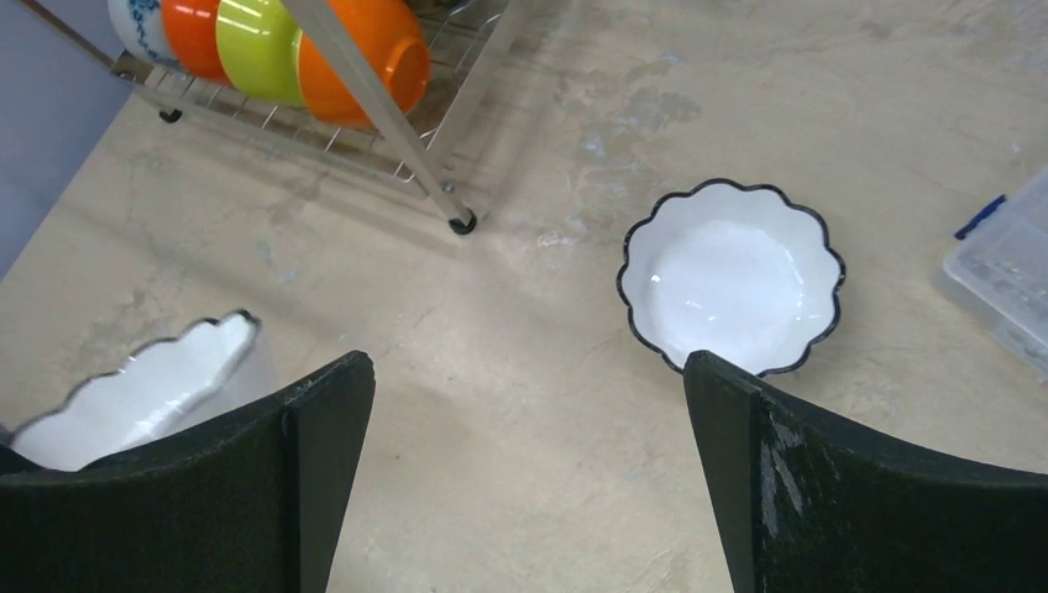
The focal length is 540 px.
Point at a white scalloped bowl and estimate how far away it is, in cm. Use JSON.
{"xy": [733, 268], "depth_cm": 38.3}
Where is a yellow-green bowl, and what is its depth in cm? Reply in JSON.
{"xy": [256, 30], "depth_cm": 39.1}
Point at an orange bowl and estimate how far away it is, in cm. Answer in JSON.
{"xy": [398, 43], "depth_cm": 38.3}
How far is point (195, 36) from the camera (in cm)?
42.9
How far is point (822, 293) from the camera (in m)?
0.343
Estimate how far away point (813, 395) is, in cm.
35.8
